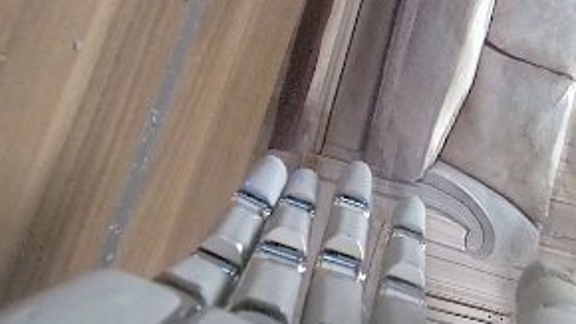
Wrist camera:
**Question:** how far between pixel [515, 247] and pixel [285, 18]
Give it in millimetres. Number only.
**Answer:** 387

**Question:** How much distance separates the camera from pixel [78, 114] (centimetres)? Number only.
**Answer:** 22.5

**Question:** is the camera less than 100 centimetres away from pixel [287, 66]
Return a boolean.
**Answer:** true

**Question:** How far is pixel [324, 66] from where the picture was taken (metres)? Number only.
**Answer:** 0.572

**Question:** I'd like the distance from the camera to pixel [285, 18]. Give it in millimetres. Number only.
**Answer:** 530

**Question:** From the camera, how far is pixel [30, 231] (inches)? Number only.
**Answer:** 8.5

